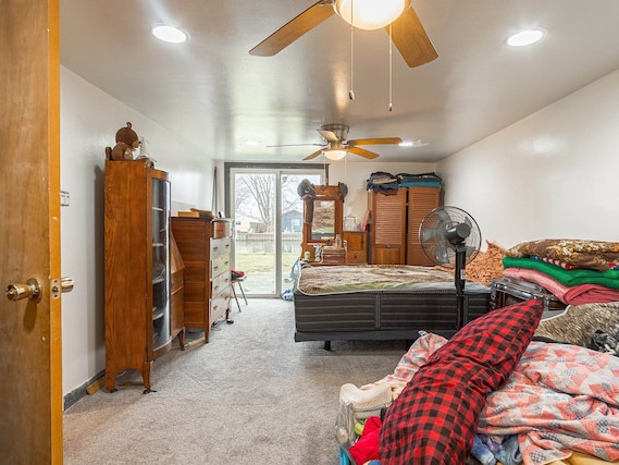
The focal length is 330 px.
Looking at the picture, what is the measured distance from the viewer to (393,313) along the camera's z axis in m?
2.93

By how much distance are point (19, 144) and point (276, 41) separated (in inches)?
37.5

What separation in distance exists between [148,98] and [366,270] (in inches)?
103

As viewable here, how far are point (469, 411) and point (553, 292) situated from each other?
153cm

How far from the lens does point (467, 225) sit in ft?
8.16

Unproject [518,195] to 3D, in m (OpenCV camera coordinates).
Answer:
(2.08, -0.37, 3.22)

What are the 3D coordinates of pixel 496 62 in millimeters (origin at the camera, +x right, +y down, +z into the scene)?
(1152, -1042, 1995)

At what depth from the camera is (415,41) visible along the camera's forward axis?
1345 mm

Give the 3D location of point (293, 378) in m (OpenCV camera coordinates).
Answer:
(-0.12, 1.15, 2.62)

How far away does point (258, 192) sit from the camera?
5.51 meters

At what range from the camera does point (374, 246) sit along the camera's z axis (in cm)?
504

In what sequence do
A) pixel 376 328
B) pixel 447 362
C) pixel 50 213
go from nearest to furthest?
1. pixel 50 213
2. pixel 447 362
3. pixel 376 328

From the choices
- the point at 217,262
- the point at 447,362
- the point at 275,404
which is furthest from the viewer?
the point at 217,262

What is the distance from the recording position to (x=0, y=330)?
1008 mm

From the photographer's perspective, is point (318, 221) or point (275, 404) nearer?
point (275, 404)

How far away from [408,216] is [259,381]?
3.32 meters

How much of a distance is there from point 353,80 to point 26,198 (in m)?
1.97

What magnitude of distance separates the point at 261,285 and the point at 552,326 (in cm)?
434

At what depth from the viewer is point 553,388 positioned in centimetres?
108

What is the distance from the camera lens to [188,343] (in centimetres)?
344

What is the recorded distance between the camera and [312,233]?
5.20 metres

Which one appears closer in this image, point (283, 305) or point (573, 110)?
point (573, 110)

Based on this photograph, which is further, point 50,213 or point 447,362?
point 447,362
